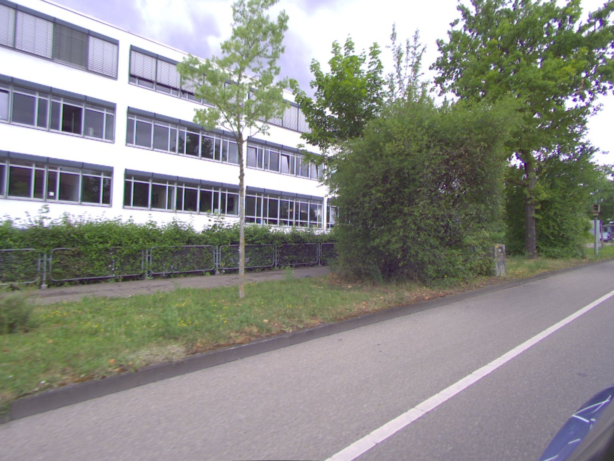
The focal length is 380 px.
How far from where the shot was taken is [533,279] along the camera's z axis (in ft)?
39.9

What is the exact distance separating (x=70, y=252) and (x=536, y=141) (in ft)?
62.3

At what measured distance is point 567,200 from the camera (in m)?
19.1

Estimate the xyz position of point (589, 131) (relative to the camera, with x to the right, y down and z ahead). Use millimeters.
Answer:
(14364, -4849, 20564)

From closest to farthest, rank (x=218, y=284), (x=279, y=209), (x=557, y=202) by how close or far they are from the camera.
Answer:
(x=218, y=284)
(x=557, y=202)
(x=279, y=209)

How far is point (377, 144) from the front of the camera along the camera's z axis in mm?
9084

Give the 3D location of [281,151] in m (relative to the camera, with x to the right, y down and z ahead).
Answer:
(-2.08, -6.21, 30.93)

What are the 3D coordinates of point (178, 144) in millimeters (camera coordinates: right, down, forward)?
(-10553, -6752, 30378)

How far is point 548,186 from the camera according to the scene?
61.0 feet

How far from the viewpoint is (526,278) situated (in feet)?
38.1

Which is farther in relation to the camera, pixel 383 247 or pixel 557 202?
pixel 557 202

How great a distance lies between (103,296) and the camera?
7.65m

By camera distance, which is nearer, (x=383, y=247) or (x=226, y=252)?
(x=383, y=247)

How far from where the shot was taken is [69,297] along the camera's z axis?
728 centimetres

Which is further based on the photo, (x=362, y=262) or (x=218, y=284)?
(x=362, y=262)

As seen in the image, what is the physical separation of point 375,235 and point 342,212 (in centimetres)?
118

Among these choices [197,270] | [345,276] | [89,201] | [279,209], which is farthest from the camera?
[279,209]

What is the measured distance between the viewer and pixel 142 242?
34.8ft

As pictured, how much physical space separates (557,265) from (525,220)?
6.74 metres

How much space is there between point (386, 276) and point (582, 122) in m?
17.4

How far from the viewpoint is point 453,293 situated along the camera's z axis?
8438 mm

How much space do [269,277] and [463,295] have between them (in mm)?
5088

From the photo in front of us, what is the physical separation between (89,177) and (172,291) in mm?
20722
